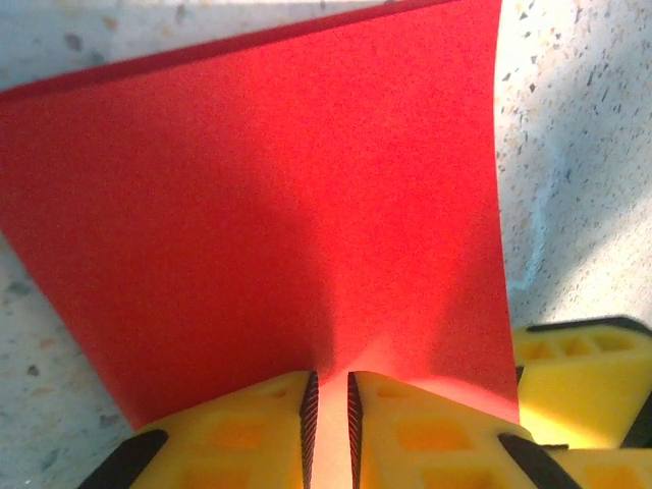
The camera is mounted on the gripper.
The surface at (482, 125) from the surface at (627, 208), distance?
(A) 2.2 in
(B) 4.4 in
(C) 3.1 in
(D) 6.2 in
D
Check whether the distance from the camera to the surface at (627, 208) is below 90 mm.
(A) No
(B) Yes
A
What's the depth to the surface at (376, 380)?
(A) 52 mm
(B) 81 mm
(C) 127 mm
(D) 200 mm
B
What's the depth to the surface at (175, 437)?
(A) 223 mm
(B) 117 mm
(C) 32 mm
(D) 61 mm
D
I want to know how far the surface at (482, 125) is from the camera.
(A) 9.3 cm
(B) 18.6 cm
A
